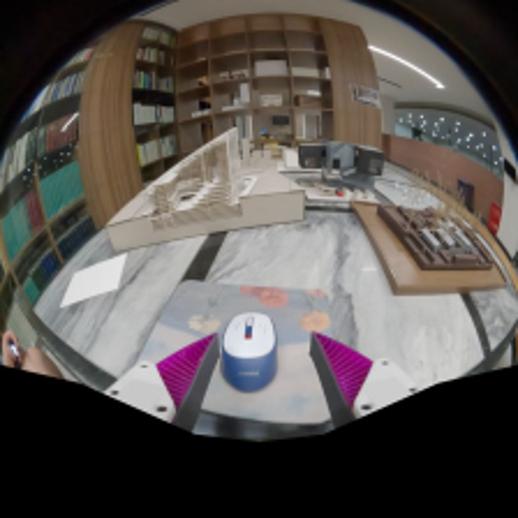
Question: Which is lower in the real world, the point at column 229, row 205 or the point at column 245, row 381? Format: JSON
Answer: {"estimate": "point at column 245, row 381"}

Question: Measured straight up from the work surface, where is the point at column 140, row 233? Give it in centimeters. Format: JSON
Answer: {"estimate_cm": 3.7}

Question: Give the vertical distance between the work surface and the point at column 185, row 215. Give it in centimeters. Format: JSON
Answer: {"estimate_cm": 5.9}

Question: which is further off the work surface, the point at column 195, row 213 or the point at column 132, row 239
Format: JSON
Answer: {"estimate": "point at column 195, row 213"}

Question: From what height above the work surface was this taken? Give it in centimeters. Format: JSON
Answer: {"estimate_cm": 23.6}

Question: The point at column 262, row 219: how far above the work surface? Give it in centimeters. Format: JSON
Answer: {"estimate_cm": 1.8}

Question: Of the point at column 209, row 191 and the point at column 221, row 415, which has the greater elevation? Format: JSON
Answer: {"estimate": "point at column 209, row 191"}

